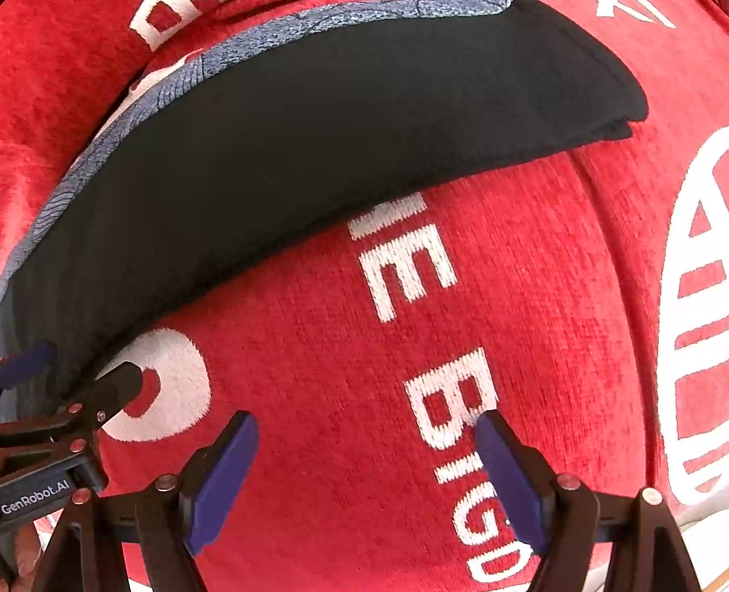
Estimate the camera's range to the pants seen at (320, 124). Roughly 14.2cm.
Estimate the camera's range to pixel (621, 486). Roughly 11.6cm.
Estimate the camera's range to pixel (183, 154). Roughly 15.7cm.
Estimate the camera's range to pixel (613, 302). Roughly 12.6cm.
Estimate the camera's range to pixel (212, 154). Roughly 15.3cm.
Estimate the camera's range to pixel (185, 449). Roughly 16.1cm.
